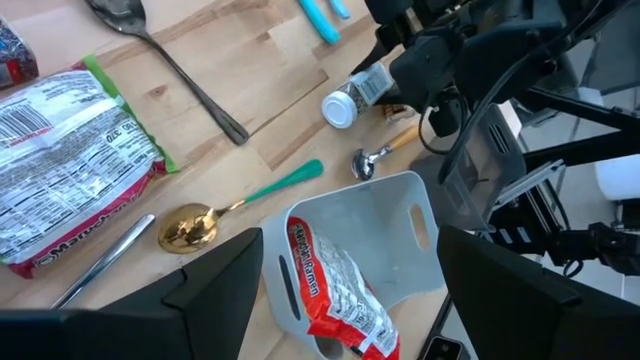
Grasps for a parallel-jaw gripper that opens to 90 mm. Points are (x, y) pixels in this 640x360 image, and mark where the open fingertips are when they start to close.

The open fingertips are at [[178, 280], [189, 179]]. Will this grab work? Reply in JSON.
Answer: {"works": true}

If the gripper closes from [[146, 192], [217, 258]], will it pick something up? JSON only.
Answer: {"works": false, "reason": "blocked"}

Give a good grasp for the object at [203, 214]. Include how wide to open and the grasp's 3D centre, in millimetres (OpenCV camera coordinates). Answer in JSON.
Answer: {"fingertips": [[172, 196], [200, 260]], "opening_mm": 61, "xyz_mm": [-120, 40, 284]}

